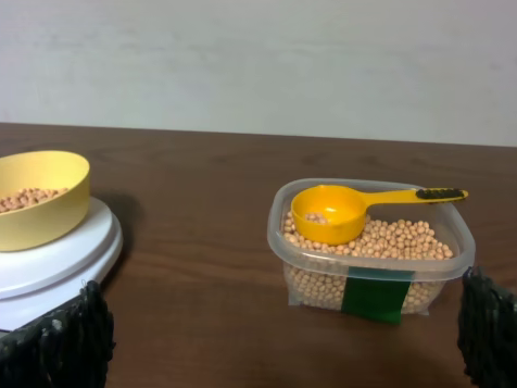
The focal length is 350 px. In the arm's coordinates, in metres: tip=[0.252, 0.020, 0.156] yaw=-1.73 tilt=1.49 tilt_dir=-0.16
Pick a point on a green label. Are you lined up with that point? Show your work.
Green label: pixel (374, 297)
Where the gripper would land, going straight down: below the picture
Gap right in the picture ~ 0.077 m
Gap up in the picture ~ 0.132 m
Picture right, in the arm's axes = (cos(yaw), sin(yaw)) = (cos(-1.73), sin(-1.73)) = (-0.159, -0.987)
Picture up, in the arm's axes = (-sin(yaw), cos(yaw)) = (0.987, -0.159)
Move = gap right * picture right + gap up * picture up = 0.077 * (-0.159, -0.987) + 0.132 * (0.987, -0.159) = (0.118, -0.097) m
Goal = tip + move = (0.252, 0.020) + (0.118, -0.097) = (0.370, -0.077) m
Distance to move = sqrt(0.118**2 + (-0.097)**2) = 0.153 m
Lined up (within 0.02 m)? 0.153 >= 0.02, so no
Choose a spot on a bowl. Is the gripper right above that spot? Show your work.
Bowl: pixel (20, 229)
Where the gripper would land, going straight down: below the picture
Gap right in the picture ~ -0.202 m
Gap up in the picture ~ 0.161 m
Picture right, in the arm's axes = (cos(yaw), sin(yaw)) = (cos(-1.73), sin(-1.73)) = (-0.159, -0.987)
Picture up, in the arm's axes = (-sin(yaw), cos(yaw)) = (0.987, -0.159)
Move = gap right * picture right + gap up * picture up = -0.202 * (-0.159, -0.987) + 0.161 * (0.987, -0.159) = (0.191, 0.174) m
Goal = tip + move = (0.252, 0.020) + (0.191, 0.174) = (0.443, 0.194) m
Distance to move = sqrt(0.191**2 + 0.174**2) = 0.258 m
Lined up (within 0.02 m)? 0.258 >= 0.02, so no
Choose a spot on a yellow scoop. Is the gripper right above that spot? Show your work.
Yellow scoop: pixel (338, 202)
Where the gripper would land, going straight down: below the picture
Gap right in the picture ~ 0.058 m
Gap up in the picture ~ 0.213 m
Picture right, in the arm's axes = (cos(yaw), sin(yaw)) = (cos(-1.73), sin(-1.73)) = (-0.159, -0.987)
Picture up, in the arm's axes = (-sin(yaw), cos(yaw)) = (0.987, -0.159)
Move = gap right * picture right + gap up * picture up = 0.058 * (-0.159, -0.987) + 0.213 * (0.987, -0.159) = (0.201, -0.091) m
Goal = tip + move = (0.252, 0.020) + (0.201, -0.091) = (0.453, -0.071) m
Distance to move = sqrt(0.201**2 + (-0.091)**2) = 0.221 m
Lined up (within 0.02 m)? 0.221 >= 0.02, so no
